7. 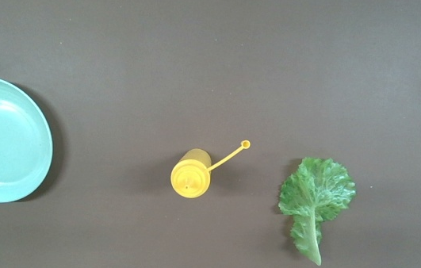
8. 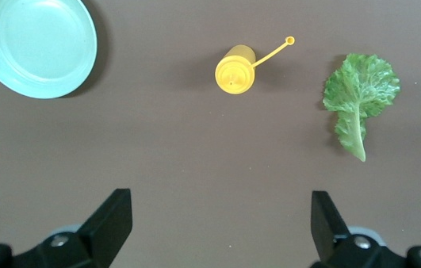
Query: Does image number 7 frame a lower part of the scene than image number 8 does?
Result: no
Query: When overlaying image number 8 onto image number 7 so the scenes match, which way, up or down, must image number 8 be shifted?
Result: down
